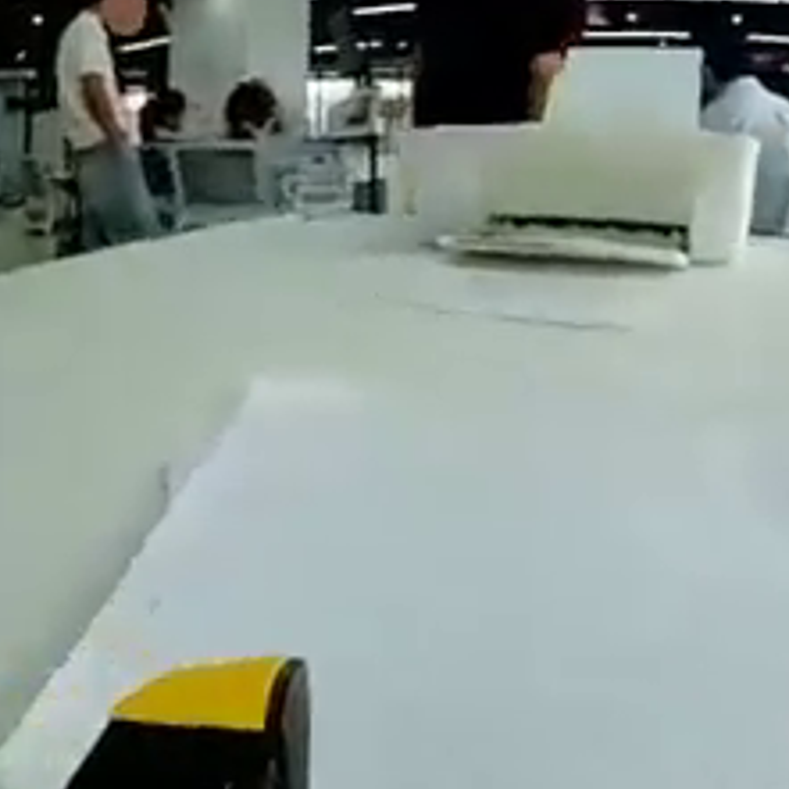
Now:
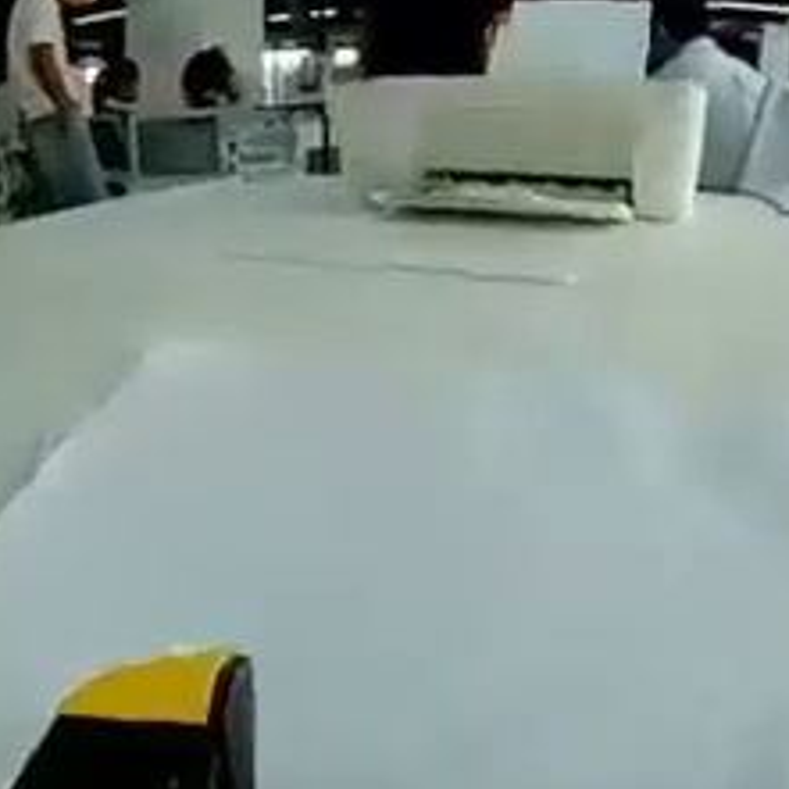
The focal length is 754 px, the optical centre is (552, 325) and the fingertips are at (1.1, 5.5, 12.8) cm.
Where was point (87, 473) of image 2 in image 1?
[216, 508]
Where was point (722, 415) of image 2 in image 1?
[774, 452]
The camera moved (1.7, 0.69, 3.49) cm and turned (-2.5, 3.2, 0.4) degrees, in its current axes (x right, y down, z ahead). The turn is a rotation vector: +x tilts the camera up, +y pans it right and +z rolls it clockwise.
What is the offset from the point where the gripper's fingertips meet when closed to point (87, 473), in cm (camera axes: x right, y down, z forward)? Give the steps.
Match in image 1: (216, 508)
Lens distortion: too large to triangulate
Estimated depth ≈ 22.5 cm
Right of the camera ≈ -16.3 cm
Down from the camera ≈ 5.2 cm
From the fingertips = (right, down, depth) - fingertips = (-16.3, 5.2, 22.5) - (1.1, 5.5, 12.8) = (-17.4, -0.3, 9.7) cm
Between the fingers? no
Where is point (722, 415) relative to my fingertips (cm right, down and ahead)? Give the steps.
Match in image 1: (774, 452)
Lens distortion: too large to triangulate
Estimated depth ≈ 30.0 cm
Right of the camera ≈ 7.0 cm
Down from the camera ≈ 3.7 cm
From the fingertips = (right, down, depth) - fingertips = (7.0, 3.7, 30.0) - (1.1, 5.5, 12.8) = (5.9, -1.8, 17.2) cm
Between the fingers? no
